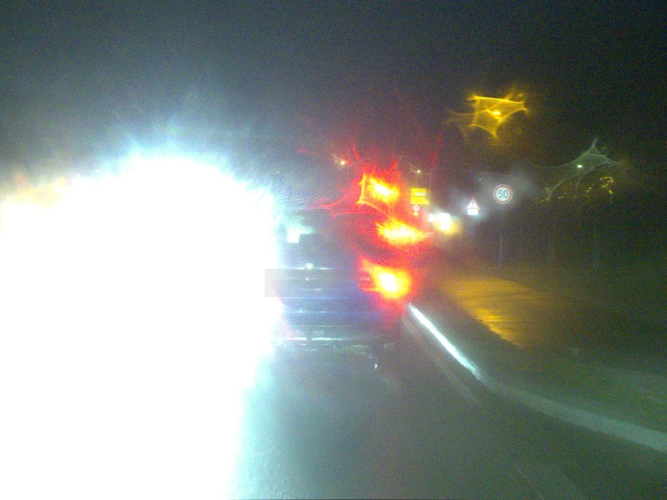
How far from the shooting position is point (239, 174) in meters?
12.9

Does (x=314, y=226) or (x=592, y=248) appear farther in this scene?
(x=592, y=248)

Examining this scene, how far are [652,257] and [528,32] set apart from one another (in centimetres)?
806

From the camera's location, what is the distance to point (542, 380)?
13168 mm

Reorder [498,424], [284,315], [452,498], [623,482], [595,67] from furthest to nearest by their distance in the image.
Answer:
[595,67] → [284,315] → [498,424] → [623,482] → [452,498]

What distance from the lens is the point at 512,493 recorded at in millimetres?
8388

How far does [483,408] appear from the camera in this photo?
1227 cm

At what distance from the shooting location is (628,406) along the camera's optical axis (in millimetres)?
11469

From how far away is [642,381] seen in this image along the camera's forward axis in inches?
498

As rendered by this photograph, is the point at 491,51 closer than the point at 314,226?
No

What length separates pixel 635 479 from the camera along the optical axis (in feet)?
28.9

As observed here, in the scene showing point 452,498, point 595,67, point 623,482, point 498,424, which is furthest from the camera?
point 595,67

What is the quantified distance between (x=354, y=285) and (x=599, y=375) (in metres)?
2.45

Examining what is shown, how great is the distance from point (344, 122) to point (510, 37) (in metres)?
32.6

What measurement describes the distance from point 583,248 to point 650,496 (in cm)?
3678

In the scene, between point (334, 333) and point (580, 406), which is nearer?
point (580, 406)

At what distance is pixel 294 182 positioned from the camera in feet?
42.8

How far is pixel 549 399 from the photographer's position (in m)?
11.8

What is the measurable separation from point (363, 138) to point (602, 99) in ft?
107

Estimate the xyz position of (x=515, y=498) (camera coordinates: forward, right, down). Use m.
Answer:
(8.14, 1.03, 1.41)

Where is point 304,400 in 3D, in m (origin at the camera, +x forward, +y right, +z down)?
(12.86, -0.26, 1.35)

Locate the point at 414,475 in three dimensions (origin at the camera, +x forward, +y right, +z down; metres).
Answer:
(8.96, 0.50, 1.41)

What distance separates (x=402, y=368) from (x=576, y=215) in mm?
32434
